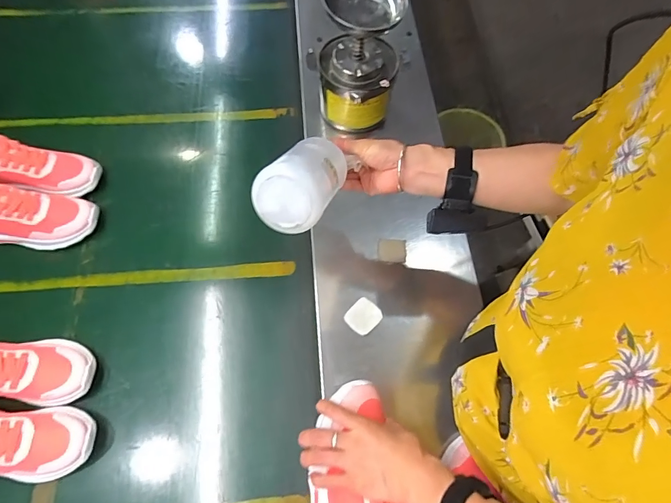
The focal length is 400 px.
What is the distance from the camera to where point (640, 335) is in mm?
230

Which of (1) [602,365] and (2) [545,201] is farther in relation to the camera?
(2) [545,201]

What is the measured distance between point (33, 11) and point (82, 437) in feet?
3.58

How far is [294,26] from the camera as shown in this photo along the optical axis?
43.16 inches

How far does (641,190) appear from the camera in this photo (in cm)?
25.7

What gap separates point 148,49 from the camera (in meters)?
0.97

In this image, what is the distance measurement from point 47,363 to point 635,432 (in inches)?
27.01

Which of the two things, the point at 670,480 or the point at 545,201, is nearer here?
the point at 670,480

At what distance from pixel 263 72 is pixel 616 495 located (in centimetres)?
112.6

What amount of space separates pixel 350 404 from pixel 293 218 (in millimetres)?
259

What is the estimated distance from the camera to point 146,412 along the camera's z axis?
59.4 cm

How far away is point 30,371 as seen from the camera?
22.29 inches

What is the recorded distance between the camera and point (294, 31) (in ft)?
3.62

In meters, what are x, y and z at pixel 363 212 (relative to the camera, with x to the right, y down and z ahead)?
(0.050, -0.070, 0.722)

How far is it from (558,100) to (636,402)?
2138 millimetres

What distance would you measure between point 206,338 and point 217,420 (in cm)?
13.0

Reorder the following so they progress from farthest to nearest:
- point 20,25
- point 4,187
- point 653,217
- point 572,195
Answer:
point 20,25 > point 4,187 > point 572,195 > point 653,217

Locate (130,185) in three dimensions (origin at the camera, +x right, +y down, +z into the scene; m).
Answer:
(-0.417, -0.133, 0.813)

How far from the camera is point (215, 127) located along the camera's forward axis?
84.1 centimetres

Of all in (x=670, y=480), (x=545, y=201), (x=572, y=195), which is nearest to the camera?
(x=670, y=480)

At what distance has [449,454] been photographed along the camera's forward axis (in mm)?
540

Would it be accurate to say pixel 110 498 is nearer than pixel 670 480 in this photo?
No

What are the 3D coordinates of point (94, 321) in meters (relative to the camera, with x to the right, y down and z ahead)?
(-0.393, 0.114, 0.655)
